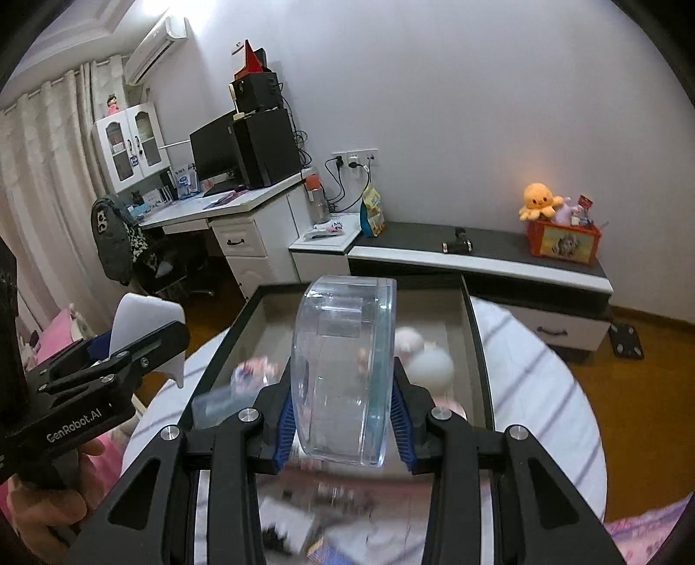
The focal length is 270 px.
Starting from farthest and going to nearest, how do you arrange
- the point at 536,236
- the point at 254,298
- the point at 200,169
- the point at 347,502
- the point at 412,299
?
1. the point at 200,169
2. the point at 536,236
3. the point at 254,298
4. the point at 412,299
5. the point at 347,502

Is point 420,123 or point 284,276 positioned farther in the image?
point 284,276

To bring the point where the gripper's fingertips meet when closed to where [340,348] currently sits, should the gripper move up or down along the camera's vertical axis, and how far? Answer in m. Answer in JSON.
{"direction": "up", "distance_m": 0.020}

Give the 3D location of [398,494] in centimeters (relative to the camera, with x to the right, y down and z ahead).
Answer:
(4.7, 16.6, 17.8)

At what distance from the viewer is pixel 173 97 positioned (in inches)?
52.35

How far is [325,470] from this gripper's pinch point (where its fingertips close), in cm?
9.0

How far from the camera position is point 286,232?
123.5cm

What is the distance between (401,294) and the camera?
33.2cm

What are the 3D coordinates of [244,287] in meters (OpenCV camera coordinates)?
(-0.515, -0.059, 1.354)

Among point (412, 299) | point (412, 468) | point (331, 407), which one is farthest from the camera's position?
point (412, 299)

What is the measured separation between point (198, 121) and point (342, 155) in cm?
119.3

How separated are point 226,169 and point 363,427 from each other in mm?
1698

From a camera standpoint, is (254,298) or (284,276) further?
(284,276)

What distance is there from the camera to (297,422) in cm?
9.0

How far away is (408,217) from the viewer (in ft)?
4.28

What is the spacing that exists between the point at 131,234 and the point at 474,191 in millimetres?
2038

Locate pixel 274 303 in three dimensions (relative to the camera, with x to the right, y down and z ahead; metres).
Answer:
(-0.098, 0.008, 0.380)

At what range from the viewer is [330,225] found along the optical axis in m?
1.34

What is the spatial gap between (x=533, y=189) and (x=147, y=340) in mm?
1209

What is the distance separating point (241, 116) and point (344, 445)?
4.335ft

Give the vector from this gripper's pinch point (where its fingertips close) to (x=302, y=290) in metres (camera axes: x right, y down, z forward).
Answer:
(-0.055, -0.047, 0.232)

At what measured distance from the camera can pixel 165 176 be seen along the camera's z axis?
1.85 metres

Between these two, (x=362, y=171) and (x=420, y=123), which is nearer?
(x=420, y=123)

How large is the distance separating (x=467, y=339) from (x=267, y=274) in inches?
42.31

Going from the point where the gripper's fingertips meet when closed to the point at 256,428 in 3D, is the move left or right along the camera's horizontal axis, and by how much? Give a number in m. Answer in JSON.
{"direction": "left", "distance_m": 0.027}

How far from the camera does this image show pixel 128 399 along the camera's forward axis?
0.08 meters

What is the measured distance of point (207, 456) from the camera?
0.200ft
